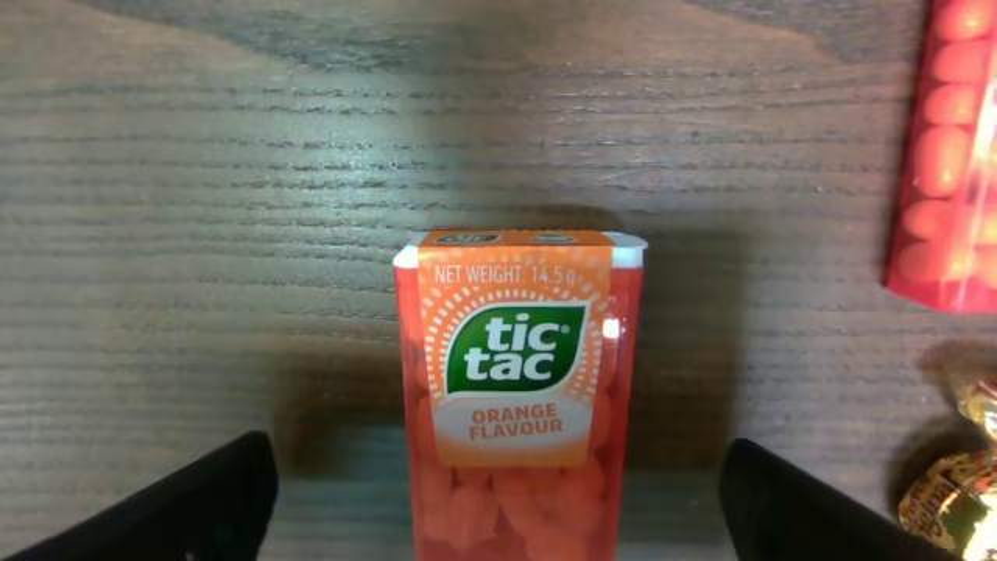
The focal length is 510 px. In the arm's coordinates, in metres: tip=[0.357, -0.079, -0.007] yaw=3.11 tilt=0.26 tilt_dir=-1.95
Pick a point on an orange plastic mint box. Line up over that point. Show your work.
Orange plastic mint box: pixel (514, 421)
Going straight down, the gripper lands at: (488, 468)
Error right in the image ≈ 0.003 m
Error up in the image ≈ 0.017 m
Image right, in the arm's axes = (cos(yaw), sin(yaw)) = (cos(3.11), sin(3.11)) = (-1.000, 0.032)
Image up, in the arm's axes = (-sin(yaw), cos(yaw)) = (-0.032, -1.000)
Move = error right · image right + error up · image up = 0.003 · (-1.000, 0.032) + 0.017 · (-0.032, -1.000) = (-0.004, -0.017) m
Goal = tip + move = (0.357, -0.079) + (-0.004, -0.017) = (0.353, -0.096) m
Distance to move = √((-0.004)² + (-0.017)²) = 0.017 m
Lined up before moving (within 0.02 m)? 0.017 < 0.02, so yes
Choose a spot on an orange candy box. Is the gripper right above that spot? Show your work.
Orange candy box: pixel (514, 374)
Going straight down, the gripper lands at: (488, 468)
Error right in the image ≈ 0.003 m
Error up in the image ≈ 0.025 m
Image right, in the arm's axes = (cos(yaw), sin(yaw)) = (cos(3.11), sin(3.11)) = (-1.000, 0.032)
Image up, in the arm's axes = (-sin(yaw), cos(yaw)) = (-0.032, -1.000)
Move = error right · image right + error up · image up = 0.003 · (-1.000, 0.032) + 0.025 · (-0.032, -1.000) = (-0.004, -0.025) m
Goal = tip + move = (0.357, -0.079) + (-0.004, -0.025) = (0.353, -0.104) m
Distance to move = √((-0.004)² + (-0.025)²) = 0.025 m
Lined up (within 0.02 m)? 0.025 ≥ 0.02, so no
